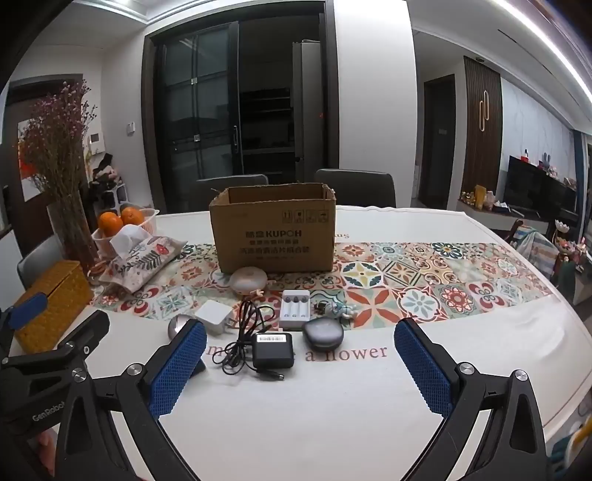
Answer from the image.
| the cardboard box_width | 9 inches |
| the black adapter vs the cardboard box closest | The black adapter |
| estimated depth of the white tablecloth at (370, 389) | 9 inches |
